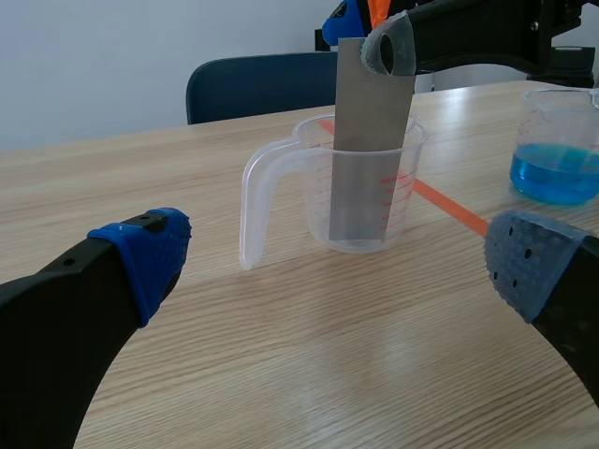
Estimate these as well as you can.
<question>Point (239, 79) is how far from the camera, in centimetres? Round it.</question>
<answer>67</answer>
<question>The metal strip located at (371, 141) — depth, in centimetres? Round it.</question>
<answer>24</answer>
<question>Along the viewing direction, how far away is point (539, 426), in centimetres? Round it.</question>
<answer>16</answer>
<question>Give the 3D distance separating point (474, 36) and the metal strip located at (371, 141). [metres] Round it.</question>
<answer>0.08</answer>
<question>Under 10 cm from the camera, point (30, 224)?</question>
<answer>No.</answer>
